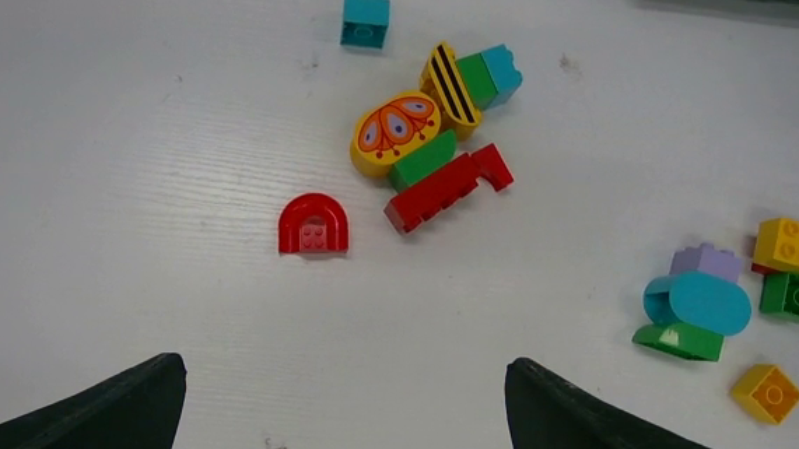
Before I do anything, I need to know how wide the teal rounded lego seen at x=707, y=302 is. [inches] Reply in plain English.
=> The teal rounded lego seen at x=707, y=302 is roughly 1.4 inches across.
